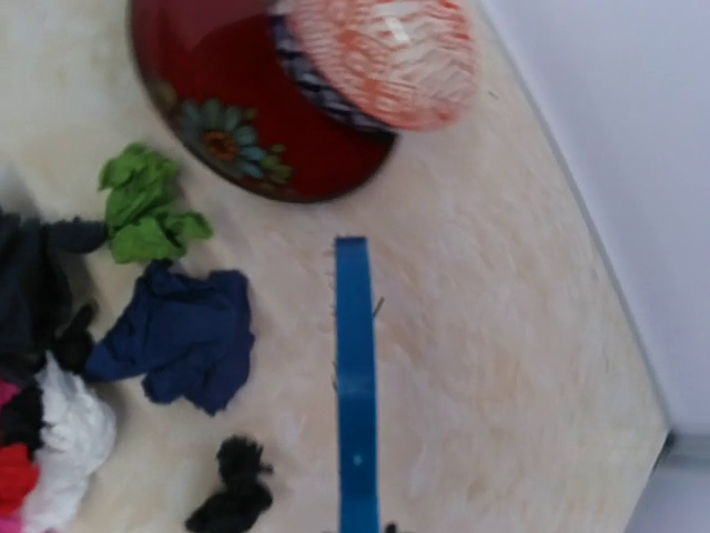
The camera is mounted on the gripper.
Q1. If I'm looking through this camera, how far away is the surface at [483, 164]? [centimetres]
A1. Around 38.5 centimetres

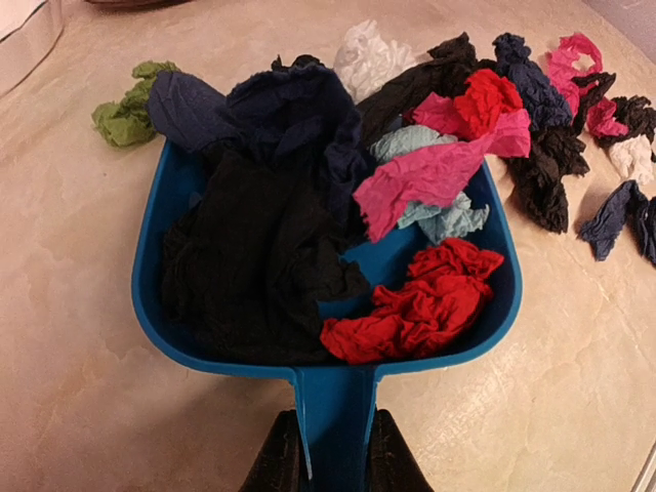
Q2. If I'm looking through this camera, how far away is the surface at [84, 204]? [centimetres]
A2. Around 14.5 centimetres

